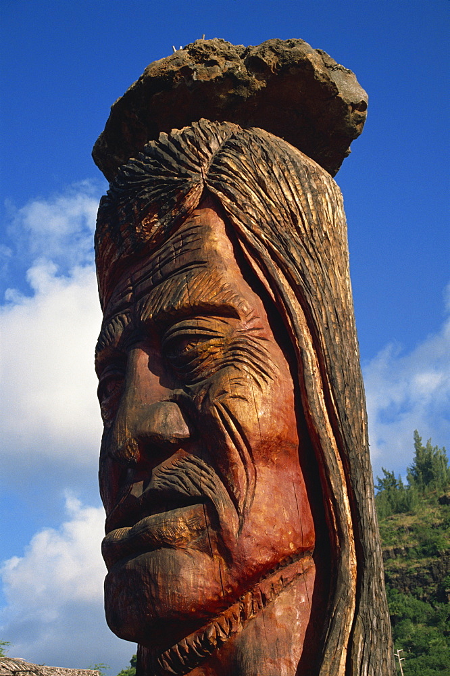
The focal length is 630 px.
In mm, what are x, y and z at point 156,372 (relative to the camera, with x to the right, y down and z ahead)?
(-340, 173, 3148)

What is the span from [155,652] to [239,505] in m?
0.77

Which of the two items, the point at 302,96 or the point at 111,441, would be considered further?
the point at 302,96

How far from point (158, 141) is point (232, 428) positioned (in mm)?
1944

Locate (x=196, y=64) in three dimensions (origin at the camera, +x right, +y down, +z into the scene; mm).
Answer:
(-174, -1698, 3941)

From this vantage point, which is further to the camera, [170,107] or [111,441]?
[170,107]

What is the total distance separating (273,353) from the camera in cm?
293

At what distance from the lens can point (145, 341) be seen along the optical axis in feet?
10.7

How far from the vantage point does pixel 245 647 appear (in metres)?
2.46

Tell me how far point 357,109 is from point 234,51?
869mm

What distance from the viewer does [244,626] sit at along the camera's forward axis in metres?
2.53

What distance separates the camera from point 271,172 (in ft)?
11.2

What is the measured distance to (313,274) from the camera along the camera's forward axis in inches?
124

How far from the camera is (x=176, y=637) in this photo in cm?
266

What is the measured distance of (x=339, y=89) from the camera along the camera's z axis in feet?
13.0

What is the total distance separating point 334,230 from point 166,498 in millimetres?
1693

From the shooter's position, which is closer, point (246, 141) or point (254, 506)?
point (254, 506)

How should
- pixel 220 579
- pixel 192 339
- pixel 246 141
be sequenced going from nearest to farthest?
pixel 220 579
pixel 192 339
pixel 246 141

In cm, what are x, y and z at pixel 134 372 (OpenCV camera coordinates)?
(-46, 17, 319)

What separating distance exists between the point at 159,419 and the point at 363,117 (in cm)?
250

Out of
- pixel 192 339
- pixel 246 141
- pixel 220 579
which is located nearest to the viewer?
pixel 220 579

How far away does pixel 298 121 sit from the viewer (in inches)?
161

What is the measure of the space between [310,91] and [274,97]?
23 centimetres
